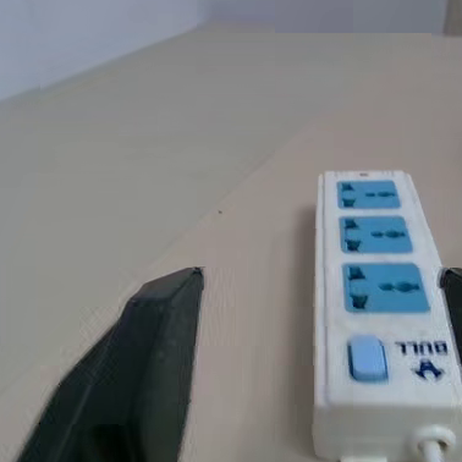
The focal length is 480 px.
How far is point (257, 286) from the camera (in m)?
0.259
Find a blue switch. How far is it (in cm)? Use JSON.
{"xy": [366, 348], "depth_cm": 16.9}
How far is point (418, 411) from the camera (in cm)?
15.4
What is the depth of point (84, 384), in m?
0.066
